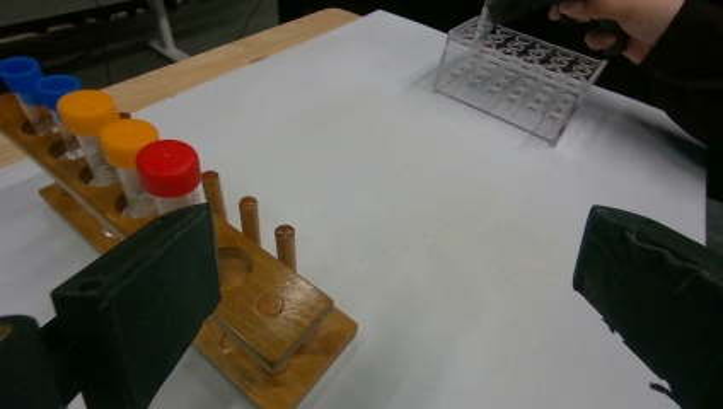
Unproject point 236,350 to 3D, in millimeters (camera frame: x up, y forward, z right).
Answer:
(-79, 201, -68)

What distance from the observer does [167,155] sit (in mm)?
133

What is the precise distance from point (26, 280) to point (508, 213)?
0.352 meters

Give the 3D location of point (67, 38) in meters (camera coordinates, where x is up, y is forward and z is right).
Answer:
(0.768, 1.687, -1.351)

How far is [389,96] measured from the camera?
1.435ft

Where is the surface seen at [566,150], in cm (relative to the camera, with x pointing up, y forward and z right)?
(5.9, 39.6, 22.1)

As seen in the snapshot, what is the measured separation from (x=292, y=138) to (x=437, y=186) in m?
0.146

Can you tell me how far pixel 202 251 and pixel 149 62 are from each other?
1.906 metres

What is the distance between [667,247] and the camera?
6.4cm

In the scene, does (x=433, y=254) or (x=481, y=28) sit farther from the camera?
(x=481, y=28)

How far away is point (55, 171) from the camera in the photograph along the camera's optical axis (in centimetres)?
18.4

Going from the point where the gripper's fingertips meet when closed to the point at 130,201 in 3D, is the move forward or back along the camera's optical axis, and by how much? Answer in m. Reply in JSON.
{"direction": "forward", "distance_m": 0.053}

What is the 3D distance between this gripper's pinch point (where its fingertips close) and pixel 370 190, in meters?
0.210

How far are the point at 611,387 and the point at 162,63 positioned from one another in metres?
1.889

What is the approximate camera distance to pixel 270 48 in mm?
533

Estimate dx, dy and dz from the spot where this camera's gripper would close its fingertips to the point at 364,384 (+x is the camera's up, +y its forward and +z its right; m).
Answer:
(-0.095, 0.097, -0.008)

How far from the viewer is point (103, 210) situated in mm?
169

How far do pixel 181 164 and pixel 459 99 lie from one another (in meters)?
0.377

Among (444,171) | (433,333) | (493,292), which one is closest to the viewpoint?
(433,333)

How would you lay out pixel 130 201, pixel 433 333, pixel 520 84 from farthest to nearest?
pixel 520 84, pixel 433 333, pixel 130 201

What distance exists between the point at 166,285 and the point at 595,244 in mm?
87

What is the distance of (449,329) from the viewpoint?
23.9 centimetres

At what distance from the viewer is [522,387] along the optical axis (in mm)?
218

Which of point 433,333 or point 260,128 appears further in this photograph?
point 260,128

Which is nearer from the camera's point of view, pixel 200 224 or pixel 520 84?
pixel 200 224

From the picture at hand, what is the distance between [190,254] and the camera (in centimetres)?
7.6

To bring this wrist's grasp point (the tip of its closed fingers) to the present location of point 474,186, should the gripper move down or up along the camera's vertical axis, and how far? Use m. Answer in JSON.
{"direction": "up", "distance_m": 0.025}
